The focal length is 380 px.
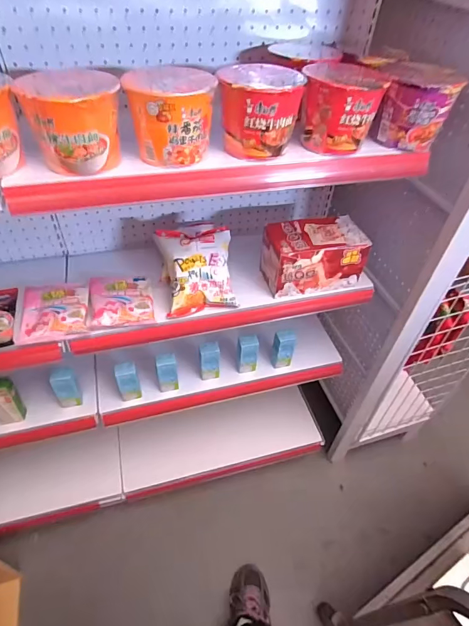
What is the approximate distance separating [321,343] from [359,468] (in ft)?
1.87

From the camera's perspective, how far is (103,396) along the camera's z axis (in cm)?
101.4

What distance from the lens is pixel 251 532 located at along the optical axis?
1442mm

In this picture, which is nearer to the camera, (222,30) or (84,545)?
(222,30)

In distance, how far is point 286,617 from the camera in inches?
50.80

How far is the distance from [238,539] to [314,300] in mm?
1038

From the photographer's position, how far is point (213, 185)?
648 mm

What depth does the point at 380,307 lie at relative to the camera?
1.05m

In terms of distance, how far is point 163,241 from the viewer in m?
0.79

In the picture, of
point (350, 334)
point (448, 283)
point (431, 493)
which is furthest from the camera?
point (431, 493)

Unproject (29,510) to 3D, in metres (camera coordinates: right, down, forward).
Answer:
(-0.698, 0.672, 1.304)

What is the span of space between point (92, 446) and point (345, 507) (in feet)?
3.03

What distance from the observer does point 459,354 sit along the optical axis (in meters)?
1.10

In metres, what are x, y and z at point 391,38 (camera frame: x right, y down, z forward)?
(0.318, -0.555, 0.776)

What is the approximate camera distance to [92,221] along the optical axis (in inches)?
35.64

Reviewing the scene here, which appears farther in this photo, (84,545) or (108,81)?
(84,545)

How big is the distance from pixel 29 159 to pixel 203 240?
338mm

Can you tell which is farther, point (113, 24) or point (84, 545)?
point (84, 545)

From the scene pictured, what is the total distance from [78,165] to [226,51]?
41.3 cm

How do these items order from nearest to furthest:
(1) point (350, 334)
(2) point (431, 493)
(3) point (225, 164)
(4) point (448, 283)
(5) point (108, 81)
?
(5) point (108, 81) → (3) point (225, 164) → (4) point (448, 283) → (1) point (350, 334) → (2) point (431, 493)

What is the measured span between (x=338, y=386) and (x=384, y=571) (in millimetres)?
639

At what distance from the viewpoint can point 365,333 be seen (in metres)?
1.16

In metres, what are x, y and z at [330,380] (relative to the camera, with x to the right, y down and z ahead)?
(0.355, 0.250, 1.424)
